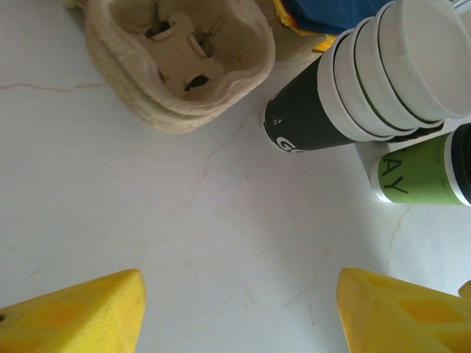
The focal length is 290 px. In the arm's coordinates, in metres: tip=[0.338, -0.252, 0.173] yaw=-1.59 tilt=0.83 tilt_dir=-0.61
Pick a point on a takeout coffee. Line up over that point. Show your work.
Takeout coffee: pixel (412, 179)
Going straight down, the gripper lands at: (138, 258)
Error right in the picture ≈ 0.277 m
Error up in the picture ≈ 0.076 m
Picture right, in the arm's axes = (cos(yaw), sin(yaw)) = (cos(-1.59), sin(-1.59)) = (-0.019, -1.000)
Picture up, in the arm's axes = (-sin(yaw), cos(yaw)) = (1.000, -0.019)
Move = error right × picture right + error up × picture up = 0.277 × (-0.019, -1.000) + 0.076 × (1.000, -0.019) = (0.071, -0.278) m
Goal = tip + move = (0.338, -0.252) + (0.071, -0.278) = (0.409, -0.530) m
Distance to move = √(0.071² + (-0.278)²) = 0.287 m
Lined up already (within 0.02 m)? 0.287 ≥ 0.02, so no
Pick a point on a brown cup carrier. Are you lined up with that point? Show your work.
Brown cup carrier: pixel (180, 59)
Going straight down, the gripper lands at: (138, 258)
Error right in the picture ≈ 0.011 m
Error up in the picture ≈ 0.145 m
Picture right, in the arm's axes = (cos(yaw), sin(yaw)) = (cos(-1.59), sin(-1.59)) = (-0.019, -1.000)
Picture up, in the arm's axes = (-sin(yaw), cos(yaw)) = (1.000, -0.019)
Move = error right × picture right + error up × picture up = 0.011 × (-0.019, -1.000) + 0.145 × (1.000, -0.019) = (0.145, -0.014) m
Goal = tip + move = (0.338, -0.252) + (0.145, -0.014) = (0.483, -0.266) m
Distance to move = √(0.145² + (-0.014)²) = 0.146 m
Lined up (within 0.02 m)? 0.146 ≥ 0.02, so no
